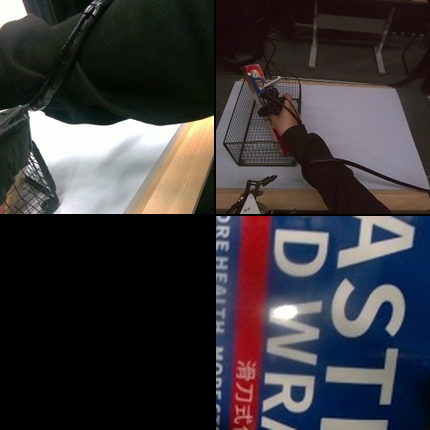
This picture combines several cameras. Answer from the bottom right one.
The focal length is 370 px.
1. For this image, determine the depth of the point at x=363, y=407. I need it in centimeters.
6.6
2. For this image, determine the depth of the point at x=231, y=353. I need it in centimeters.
6.0
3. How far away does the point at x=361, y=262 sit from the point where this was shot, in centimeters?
6.3
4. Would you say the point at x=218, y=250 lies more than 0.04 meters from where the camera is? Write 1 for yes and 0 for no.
1
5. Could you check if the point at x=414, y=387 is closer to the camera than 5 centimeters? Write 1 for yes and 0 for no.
0
